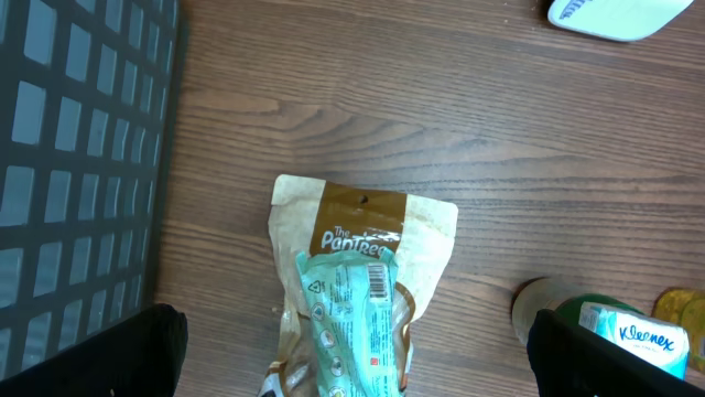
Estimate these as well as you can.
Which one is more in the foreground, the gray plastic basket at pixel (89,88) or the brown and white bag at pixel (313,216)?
the gray plastic basket

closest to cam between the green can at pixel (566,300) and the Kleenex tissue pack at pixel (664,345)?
the Kleenex tissue pack

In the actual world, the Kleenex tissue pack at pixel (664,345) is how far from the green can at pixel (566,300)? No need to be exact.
about 2 inches

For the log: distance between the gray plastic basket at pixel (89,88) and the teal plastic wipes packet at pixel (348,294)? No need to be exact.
about 8 inches

